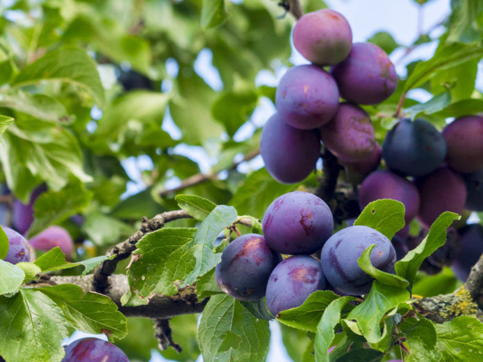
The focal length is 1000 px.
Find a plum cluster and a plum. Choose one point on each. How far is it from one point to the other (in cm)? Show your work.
Plum cluster: pixel (301, 268), depth: about 53.7 cm
Plum: pixel (349, 256), depth: about 52.1 cm
Gap across the image: about 2.4 cm
Depth gap = 53.7 - 52.1 = 1.6 cm
Straight-line distance = sqrt(gap across the image^2 + depth gap^2) = sqrt(2.4^2 + 1.6^2) = 2.9 cm
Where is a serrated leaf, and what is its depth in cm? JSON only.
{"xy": [30, 332], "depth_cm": 54.8}
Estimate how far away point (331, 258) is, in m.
0.53
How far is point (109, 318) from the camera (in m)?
0.58
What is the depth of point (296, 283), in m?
0.53
